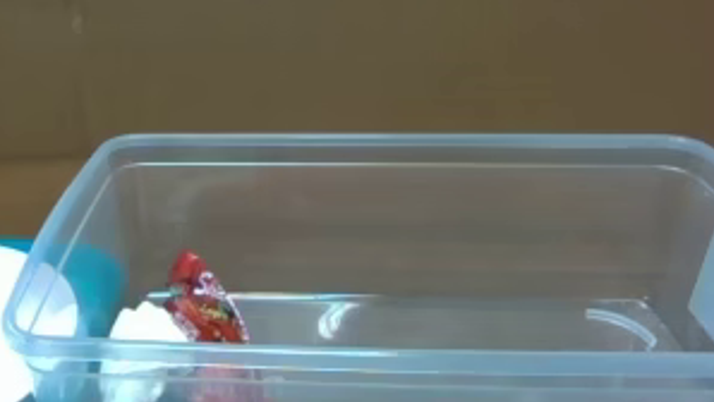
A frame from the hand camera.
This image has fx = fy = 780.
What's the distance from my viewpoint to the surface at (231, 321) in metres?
Roughly 0.358 metres
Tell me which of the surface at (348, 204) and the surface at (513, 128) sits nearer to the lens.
The surface at (348, 204)
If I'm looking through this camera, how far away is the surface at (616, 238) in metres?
Roughly 0.441 metres
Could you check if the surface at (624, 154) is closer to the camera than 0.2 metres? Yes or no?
No
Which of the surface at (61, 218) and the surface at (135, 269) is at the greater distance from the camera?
The surface at (135, 269)
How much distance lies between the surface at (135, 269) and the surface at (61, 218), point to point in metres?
Roughly 0.099 metres
